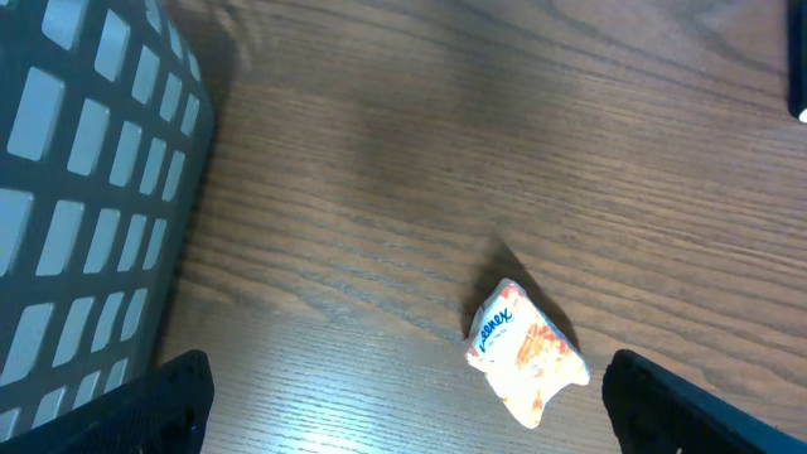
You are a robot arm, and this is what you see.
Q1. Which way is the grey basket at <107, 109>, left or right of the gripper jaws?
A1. Left.

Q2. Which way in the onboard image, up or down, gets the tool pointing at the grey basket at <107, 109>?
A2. Up.

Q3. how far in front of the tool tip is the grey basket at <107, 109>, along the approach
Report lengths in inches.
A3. Approximately 3.2 inches.

